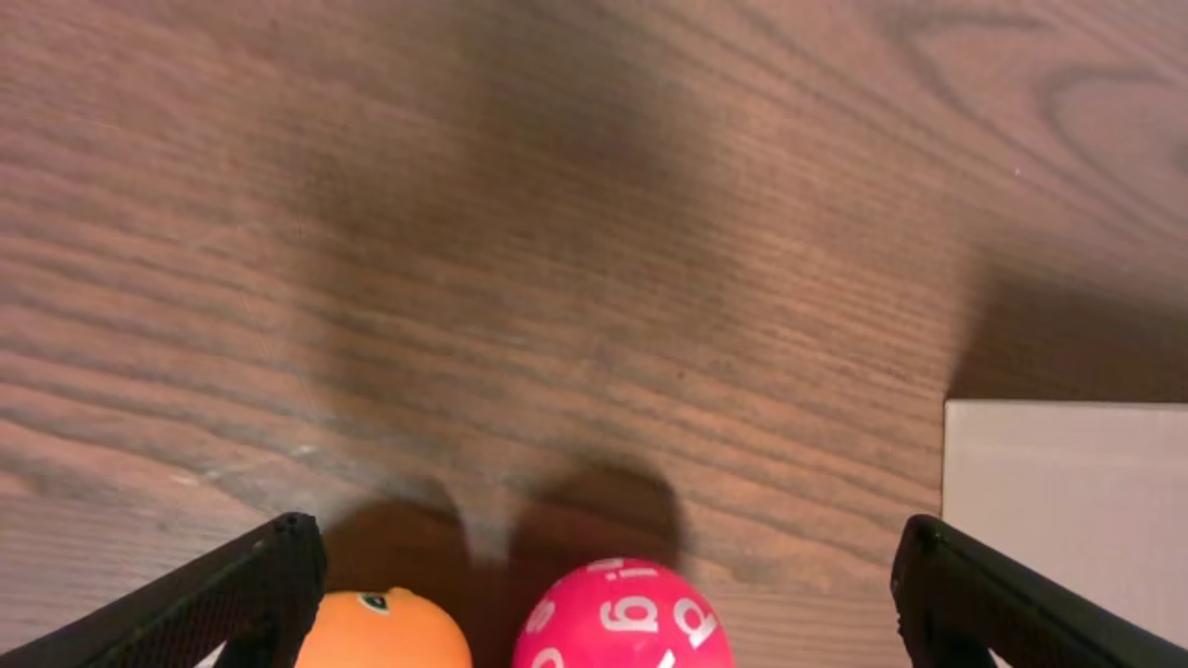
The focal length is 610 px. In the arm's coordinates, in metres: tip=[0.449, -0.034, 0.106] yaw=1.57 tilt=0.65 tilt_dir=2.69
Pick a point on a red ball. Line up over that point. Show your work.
Red ball: at (620, 615)
Going straight down, the gripper lands at: (486, 472)
Gap right in the picture ~ 0.030 m
Gap up in the picture ~ -0.033 m
Picture right, in the arm's axes = (cos(yaw), sin(yaw)) = (cos(1.57), sin(1.57)) = (0.001, 1.000)
Picture up, in the arm's axes = (-sin(yaw), cos(yaw)) = (-1.000, 0.001)
Move = gap right * picture right + gap up * picture up = 0.030 * (0.001, 1.000) + (-0.033) * (-1.000, 0.001) = (0.033, 0.030) m
Goal = tip + move = (0.449, -0.034) + (0.033, 0.030) = (0.482, -0.004) m
Distance to move = sqrt(0.033**2 + 0.030**2) = 0.045 m
Lined up before moving (within 0.02 m)? 0.045 >= 0.02, so no
